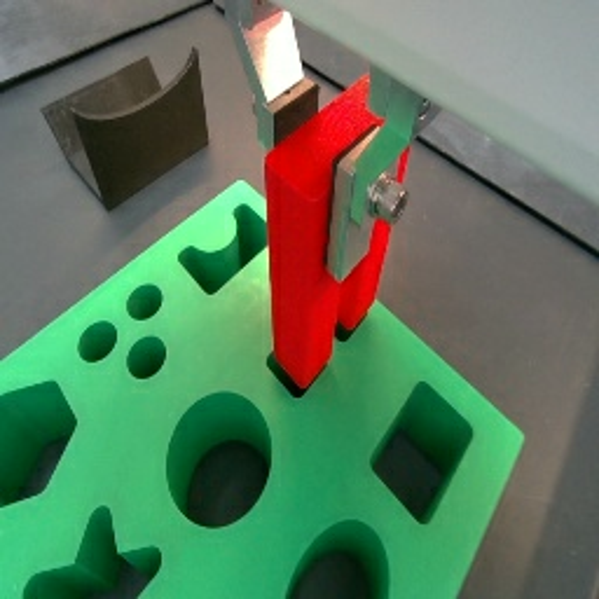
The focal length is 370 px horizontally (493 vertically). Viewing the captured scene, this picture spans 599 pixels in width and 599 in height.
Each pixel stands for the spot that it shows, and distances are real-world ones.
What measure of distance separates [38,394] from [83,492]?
6.1cm

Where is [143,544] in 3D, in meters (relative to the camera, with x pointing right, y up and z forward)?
(-0.067, -0.082, 0.164)

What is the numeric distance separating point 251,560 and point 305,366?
70 millimetres

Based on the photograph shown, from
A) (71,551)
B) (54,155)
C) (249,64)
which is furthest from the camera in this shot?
(54,155)

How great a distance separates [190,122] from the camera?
36.9 cm

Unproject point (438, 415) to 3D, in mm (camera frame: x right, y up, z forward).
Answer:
(85, -49, 212)

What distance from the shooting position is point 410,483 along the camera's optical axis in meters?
0.229

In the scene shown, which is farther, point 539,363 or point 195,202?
point 195,202

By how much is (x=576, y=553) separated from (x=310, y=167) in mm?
234

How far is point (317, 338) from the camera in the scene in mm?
174

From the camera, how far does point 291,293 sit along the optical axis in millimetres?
156

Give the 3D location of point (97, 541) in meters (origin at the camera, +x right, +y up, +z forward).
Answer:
(-0.095, -0.087, 0.176)

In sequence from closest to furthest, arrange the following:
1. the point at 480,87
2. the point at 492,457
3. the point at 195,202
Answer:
1. the point at 480,87
2. the point at 492,457
3. the point at 195,202

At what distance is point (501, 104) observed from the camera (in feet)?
0.214

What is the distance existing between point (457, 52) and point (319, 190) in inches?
2.27

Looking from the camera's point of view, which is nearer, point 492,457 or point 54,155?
point 492,457

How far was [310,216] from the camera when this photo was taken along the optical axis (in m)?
0.123

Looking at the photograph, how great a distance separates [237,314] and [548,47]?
7.41 inches

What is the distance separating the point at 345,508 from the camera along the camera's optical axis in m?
0.174

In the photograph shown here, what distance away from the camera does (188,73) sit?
13.45 inches

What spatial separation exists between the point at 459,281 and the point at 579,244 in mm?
128

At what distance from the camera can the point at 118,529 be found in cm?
16.7

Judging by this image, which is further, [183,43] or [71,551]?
[183,43]
